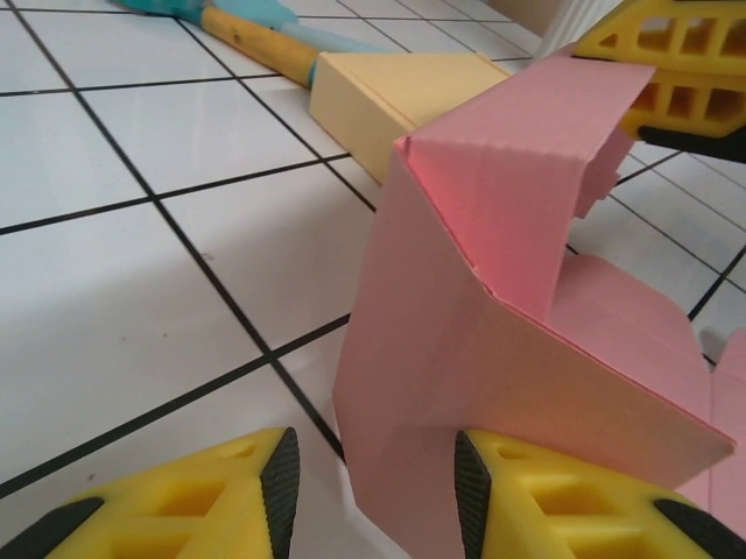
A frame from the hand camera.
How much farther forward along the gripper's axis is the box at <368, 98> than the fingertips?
Around 0.203 metres forward.

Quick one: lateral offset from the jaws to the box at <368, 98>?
Around 0.004 metres to the left.

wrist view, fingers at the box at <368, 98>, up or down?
Should be up.

